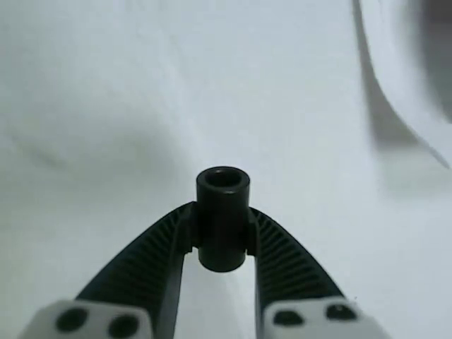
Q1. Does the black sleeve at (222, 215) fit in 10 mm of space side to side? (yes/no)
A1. No

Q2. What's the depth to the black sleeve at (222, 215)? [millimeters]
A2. 119 mm

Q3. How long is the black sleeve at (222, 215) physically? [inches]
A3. 1.7 in

